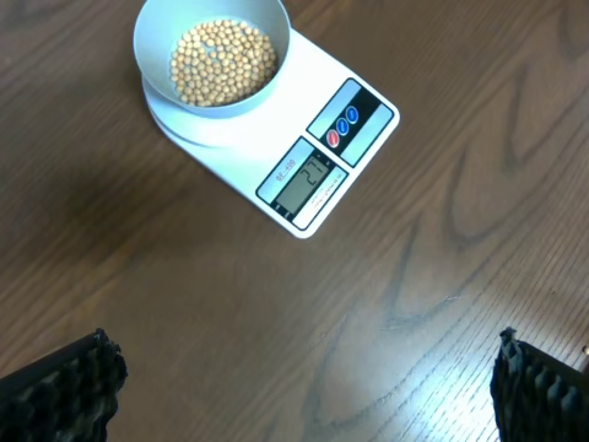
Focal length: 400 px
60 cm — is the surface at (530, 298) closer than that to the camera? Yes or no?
Yes.

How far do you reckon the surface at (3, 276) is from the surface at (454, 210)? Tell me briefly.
The Euclidean distance from the surface at (3, 276) to the surface at (454, 210) measures 41.2 cm.

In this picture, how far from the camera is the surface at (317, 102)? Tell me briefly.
The surface at (317, 102) has a depth from the camera of 36.3 cm.

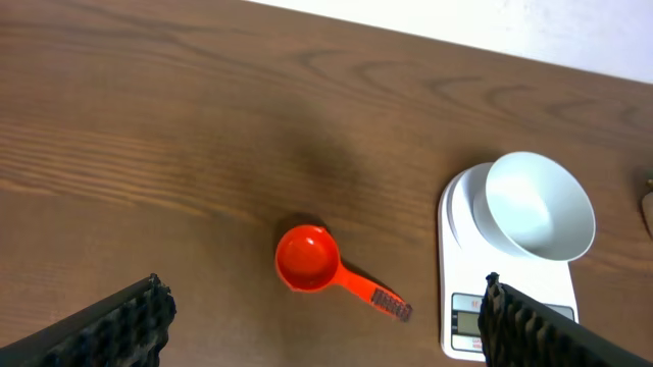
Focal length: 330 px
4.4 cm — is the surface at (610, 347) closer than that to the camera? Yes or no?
No.

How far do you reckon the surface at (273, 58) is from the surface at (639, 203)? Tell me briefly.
The Euclidean distance from the surface at (273, 58) to the surface at (639, 203) measures 56.0 cm.

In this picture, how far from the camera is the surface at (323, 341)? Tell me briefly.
The surface at (323, 341) has a depth from the camera of 32.7 cm.

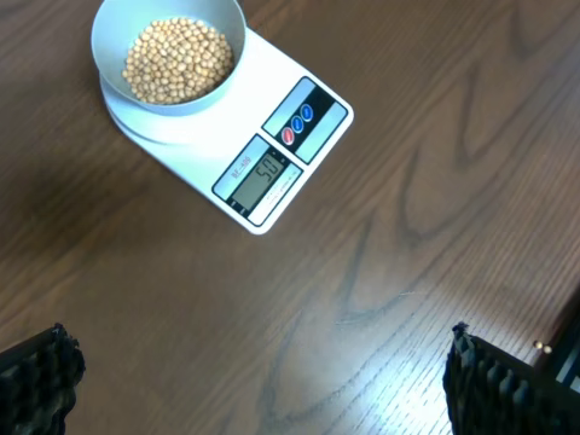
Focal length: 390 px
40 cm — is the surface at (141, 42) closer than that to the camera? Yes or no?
Yes.

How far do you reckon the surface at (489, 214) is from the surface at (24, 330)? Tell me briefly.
The Euclidean distance from the surface at (489, 214) to the surface at (24, 330) measures 44.1 cm.

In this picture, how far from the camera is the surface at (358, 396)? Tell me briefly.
The surface at (358, 396) has a depth from the camera of 34.7 cm.

